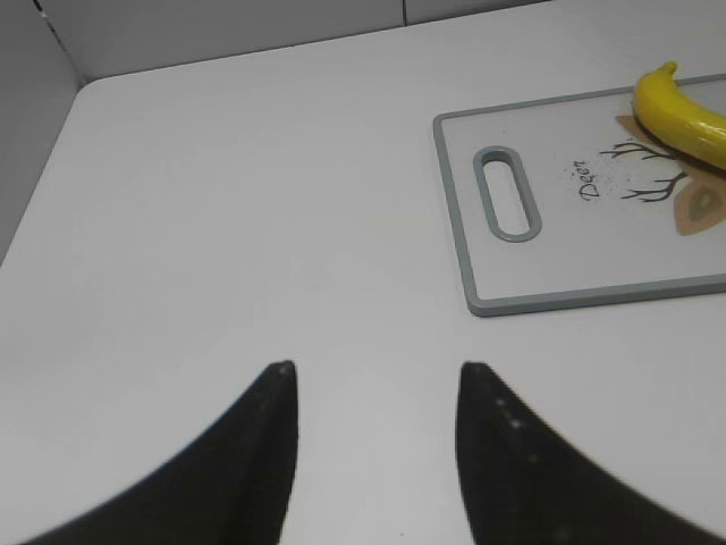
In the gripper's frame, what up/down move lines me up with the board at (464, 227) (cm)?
6.0 centimeters down.
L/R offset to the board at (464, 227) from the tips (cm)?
7.3 centimeters right.
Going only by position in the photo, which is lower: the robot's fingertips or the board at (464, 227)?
The robot's fingertips.
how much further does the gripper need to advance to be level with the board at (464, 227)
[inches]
12.5 inches.
